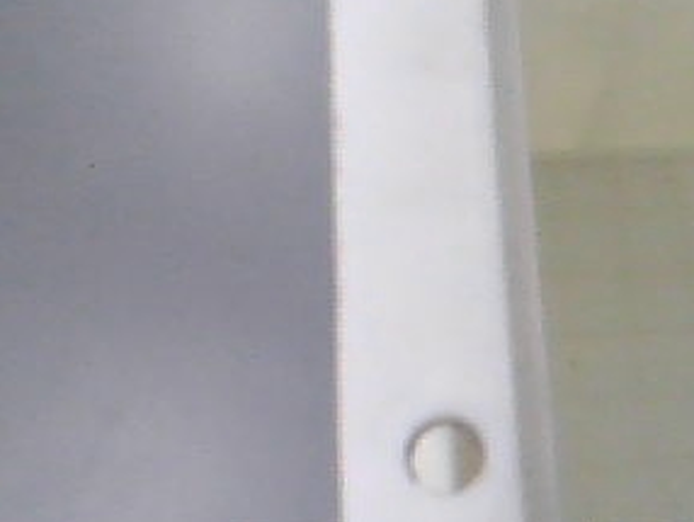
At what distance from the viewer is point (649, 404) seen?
0.310m

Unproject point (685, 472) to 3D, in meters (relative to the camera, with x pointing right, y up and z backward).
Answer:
(0.088, -0.055, -0.304)

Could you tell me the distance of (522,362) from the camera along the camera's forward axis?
10.0 centimetres

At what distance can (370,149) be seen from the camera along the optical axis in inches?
4.21

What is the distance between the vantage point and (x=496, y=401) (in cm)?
9.5

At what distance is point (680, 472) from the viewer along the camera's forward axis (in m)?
0.304

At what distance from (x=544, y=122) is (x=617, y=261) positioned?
4.3 cm

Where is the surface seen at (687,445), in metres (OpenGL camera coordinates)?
(0.089, -0.048, -0.306)

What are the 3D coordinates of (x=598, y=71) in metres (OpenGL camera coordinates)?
(0.062, 0.047, -0.293)

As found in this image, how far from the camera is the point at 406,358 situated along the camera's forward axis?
0.097 metres

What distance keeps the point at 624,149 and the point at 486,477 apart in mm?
256

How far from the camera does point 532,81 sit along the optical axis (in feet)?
1.021

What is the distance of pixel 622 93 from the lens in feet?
0.998

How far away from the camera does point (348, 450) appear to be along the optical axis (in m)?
0.096

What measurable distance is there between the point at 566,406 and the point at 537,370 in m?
0.222
